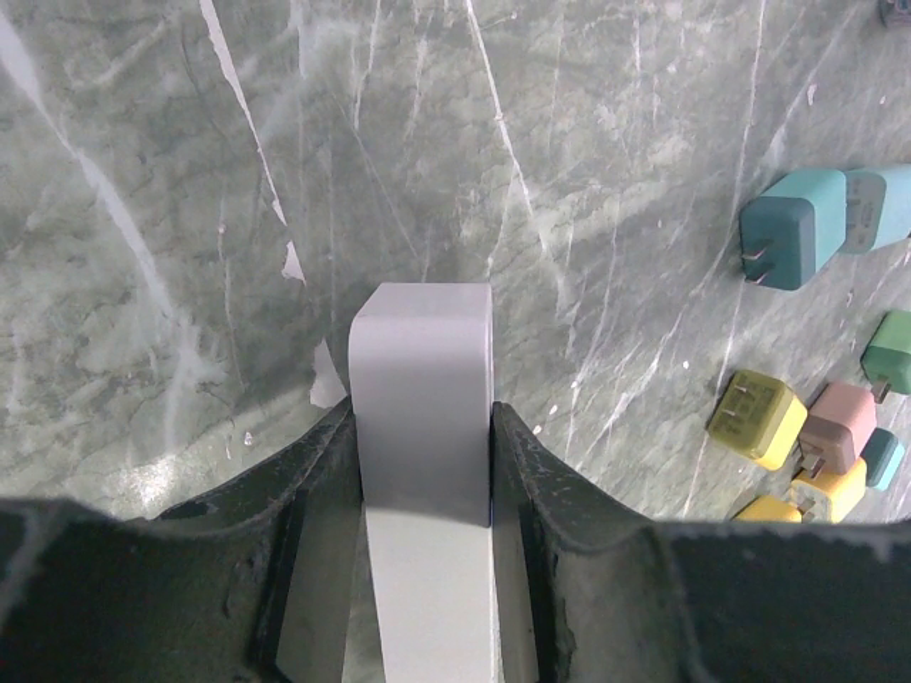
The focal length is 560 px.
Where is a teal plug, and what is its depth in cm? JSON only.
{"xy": [792, 226], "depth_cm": 23.9}
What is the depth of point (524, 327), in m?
0.201
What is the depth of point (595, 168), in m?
0.199
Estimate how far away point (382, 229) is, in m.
0.160
